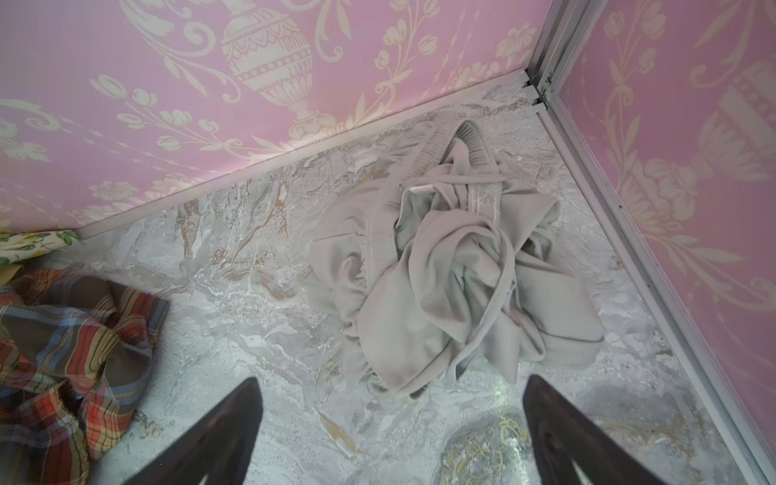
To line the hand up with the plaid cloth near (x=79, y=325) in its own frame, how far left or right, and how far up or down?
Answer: The gripper should go 307 mm left and 109 mm down.
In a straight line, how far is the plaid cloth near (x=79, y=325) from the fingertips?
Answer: The gap is 357 mm.
